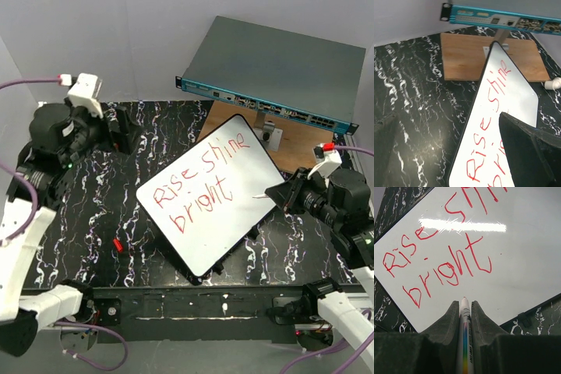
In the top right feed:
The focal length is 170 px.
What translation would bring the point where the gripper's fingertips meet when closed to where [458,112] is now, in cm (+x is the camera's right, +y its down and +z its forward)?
(-1.4, 4.4, 40.8)

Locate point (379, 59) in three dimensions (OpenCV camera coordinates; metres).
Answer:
(-0.310, -0.119, 0.565)

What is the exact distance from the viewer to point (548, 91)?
706 millimetres

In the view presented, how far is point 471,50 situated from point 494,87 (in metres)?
0.288

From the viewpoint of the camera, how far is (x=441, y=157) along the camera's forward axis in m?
0.476

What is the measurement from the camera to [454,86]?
59.7cm

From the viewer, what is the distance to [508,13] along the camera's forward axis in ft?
1.160

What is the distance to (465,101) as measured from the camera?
1.910 feet

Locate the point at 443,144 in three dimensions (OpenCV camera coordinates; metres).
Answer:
(-0.071, 0.151, 0.495)

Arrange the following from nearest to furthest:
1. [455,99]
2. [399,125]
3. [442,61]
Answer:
[399,125], [455,99], [442,61]

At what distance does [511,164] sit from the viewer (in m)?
0.121

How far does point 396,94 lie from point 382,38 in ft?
0.736

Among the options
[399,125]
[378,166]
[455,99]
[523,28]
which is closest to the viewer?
[378,166]

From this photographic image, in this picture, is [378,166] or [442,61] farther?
[442,61]

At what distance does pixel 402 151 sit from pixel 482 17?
0.394 metres

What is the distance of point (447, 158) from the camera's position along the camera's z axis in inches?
18.90

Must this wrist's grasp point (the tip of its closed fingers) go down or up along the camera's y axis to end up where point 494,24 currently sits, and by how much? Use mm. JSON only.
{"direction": "up", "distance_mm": 170}

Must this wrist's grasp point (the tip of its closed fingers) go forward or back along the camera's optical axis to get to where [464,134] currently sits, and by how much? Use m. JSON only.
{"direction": "forward", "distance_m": 0.184}

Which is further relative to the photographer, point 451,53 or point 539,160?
point 451,53

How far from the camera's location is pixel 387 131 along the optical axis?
0.119m

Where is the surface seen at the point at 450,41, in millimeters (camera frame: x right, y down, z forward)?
(-68, -211, 677)

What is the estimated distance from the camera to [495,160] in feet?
1.271

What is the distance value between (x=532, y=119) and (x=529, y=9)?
0.338 m

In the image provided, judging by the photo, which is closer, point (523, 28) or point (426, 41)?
point (523, 28)

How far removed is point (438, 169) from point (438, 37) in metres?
0.496

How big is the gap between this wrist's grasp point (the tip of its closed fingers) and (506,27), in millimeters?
311

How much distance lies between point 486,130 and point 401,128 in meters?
0.256
